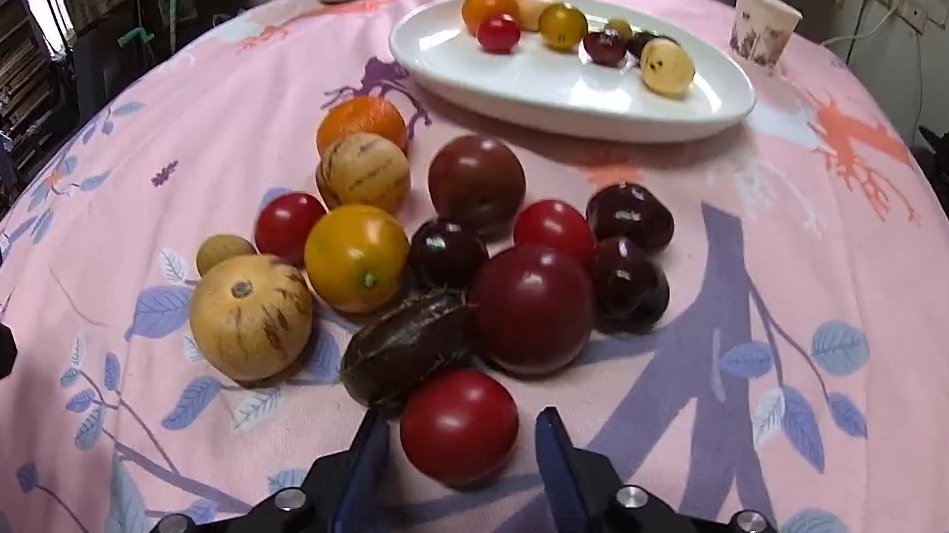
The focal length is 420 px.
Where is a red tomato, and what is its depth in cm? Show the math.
Location: (458, 426)
Edges: (405, 455), (514, 401)
Apparent size = sqrt((514 - 405)^2 + (455 - 401)^2) = 122 px
Real size: about 3.2 cm
Depth = focal length * real size / apparent size = 420 * 3.2 / 122 = 11.0 cm
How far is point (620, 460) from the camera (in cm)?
11.8
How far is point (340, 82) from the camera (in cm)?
26.5
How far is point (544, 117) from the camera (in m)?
0.18
